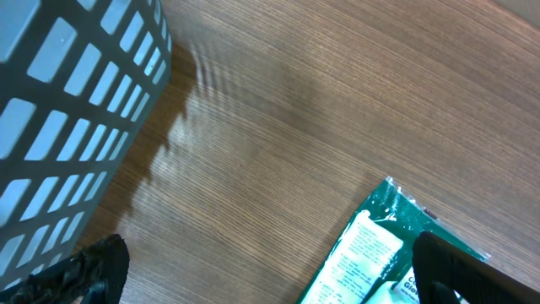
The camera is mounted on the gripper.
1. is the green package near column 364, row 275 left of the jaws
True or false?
false
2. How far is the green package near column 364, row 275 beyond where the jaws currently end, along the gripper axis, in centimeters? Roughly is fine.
About 12 centimeters, forward only.
